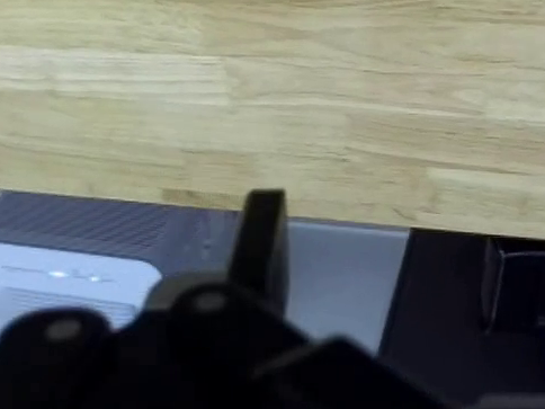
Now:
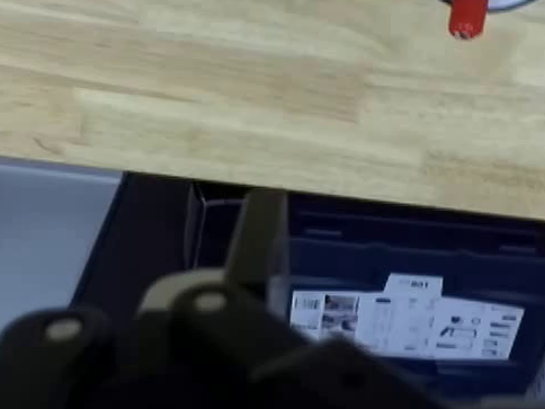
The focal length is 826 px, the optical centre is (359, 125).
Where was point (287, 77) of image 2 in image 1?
out of view
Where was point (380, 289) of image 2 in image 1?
out of view
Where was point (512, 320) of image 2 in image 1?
out of view
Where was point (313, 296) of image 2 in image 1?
out of view
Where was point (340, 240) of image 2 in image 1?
out of view
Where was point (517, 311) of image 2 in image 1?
out of view
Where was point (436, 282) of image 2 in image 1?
out of view
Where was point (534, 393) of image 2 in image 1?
out of view
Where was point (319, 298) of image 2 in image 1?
out of view
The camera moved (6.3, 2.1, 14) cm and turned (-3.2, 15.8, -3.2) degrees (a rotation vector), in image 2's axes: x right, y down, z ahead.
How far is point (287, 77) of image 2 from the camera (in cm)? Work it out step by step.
Match in image 1: out of view, so can't triangulate
Depth ≈ 59.5 cm
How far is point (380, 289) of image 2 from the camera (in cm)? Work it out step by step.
Match in image 1: out of view, so can't triangulate
Depth ≈ 101.1 cm
